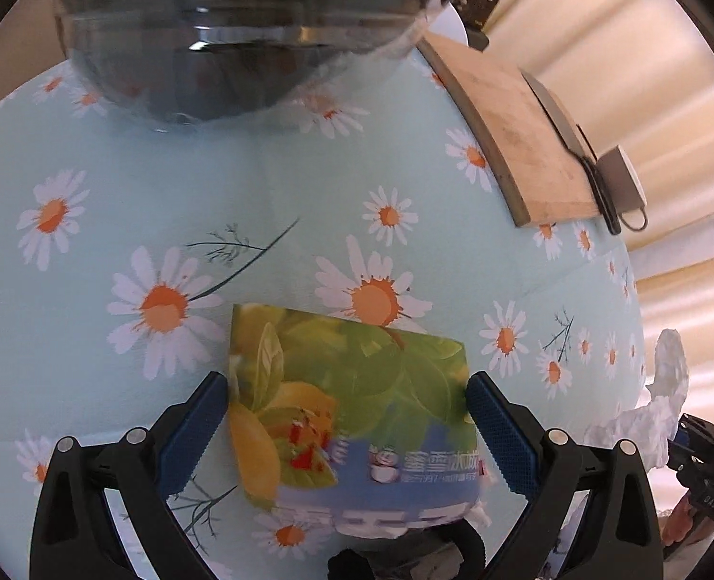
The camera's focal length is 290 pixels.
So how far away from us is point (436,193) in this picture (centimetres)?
18.5
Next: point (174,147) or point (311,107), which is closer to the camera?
point (174,147)
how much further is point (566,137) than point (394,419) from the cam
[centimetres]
19.1
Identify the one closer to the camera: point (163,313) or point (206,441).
point (206,441)
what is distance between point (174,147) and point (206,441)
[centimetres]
14.8
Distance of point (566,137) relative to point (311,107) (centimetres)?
35.7
